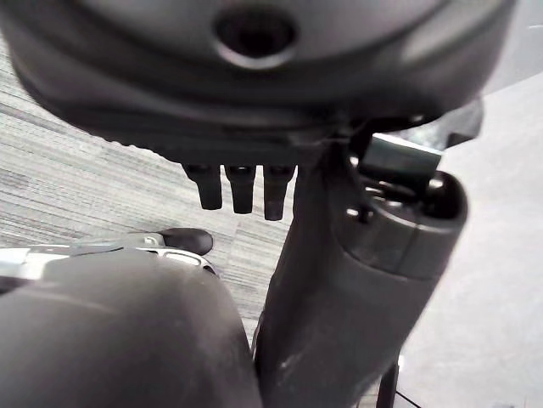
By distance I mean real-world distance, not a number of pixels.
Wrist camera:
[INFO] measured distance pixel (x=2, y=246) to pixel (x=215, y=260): 0.406 meters
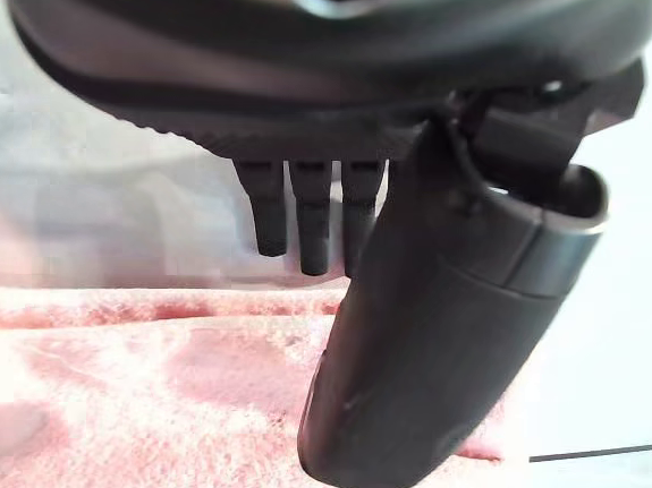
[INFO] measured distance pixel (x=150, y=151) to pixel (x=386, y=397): 0.148 meters
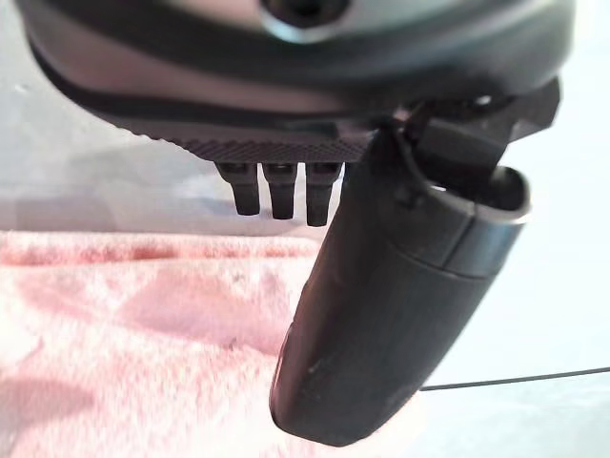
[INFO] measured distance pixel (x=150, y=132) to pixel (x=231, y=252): 0.118 meters
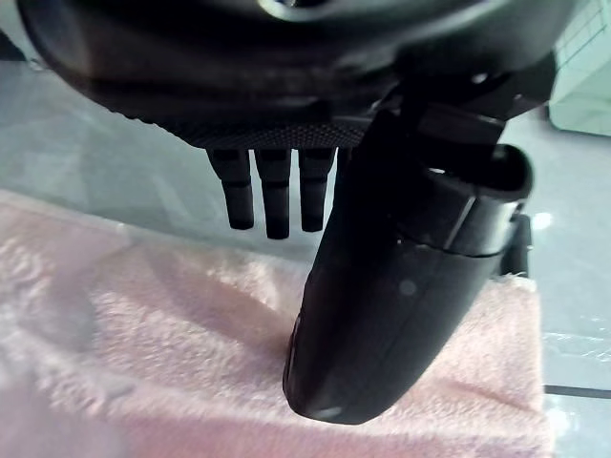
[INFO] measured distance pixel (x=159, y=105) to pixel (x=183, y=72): 0.010 meters
